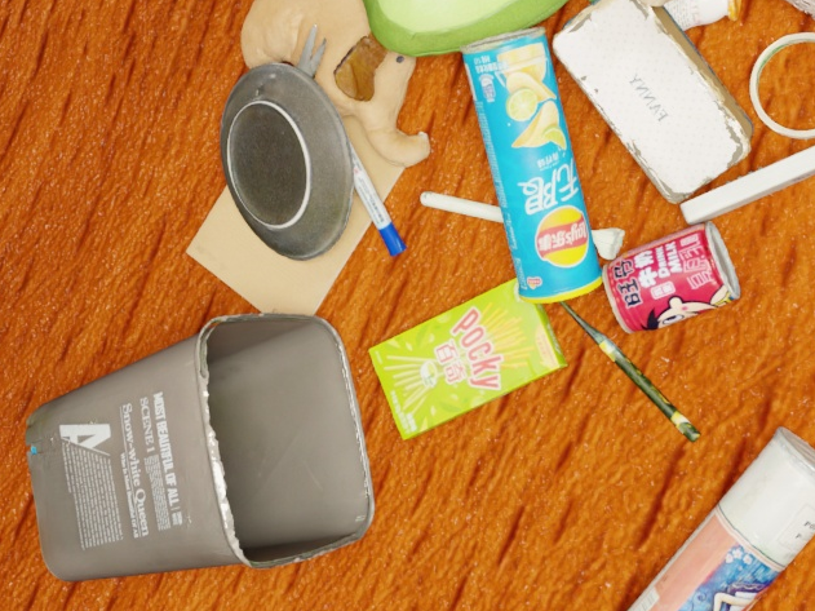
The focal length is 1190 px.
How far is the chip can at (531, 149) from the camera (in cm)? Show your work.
Opposite edges: (500, 35), (562, 301)
Actual size parallel to the image plane: about 21.7 cm
Apparent size = sqrt((562 - 500)^2 + (301 - 35)^2) = 273 px
Distance = focal length * actual size / apparent size = 1190 * 21.7 / 273 = 94.6 cm
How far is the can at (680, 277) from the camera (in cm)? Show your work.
Opposite edges: (610, 304), (729, 257)
Actual size parallel to the image plane: about 10.2 cm
Apparent size = sqrt((729 - 610)^2 + (304 - 257)^2) = 128 px
Distance = focal length * actual size / apparent size = 1190 * 10.2 / 128 = 94.8 cm
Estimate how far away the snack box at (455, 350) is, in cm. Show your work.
Opposite edges: (384, 392), (548, 316)
Actual size parallel to the image plane: about 15.4 cm
Apparent size = sqrt((548 - 384)^2 + (392 - 316)^2) = 181 px
Distance = focal length * actual size / apparent size = 1190 * 15.4 / 181 = 101.2 cm
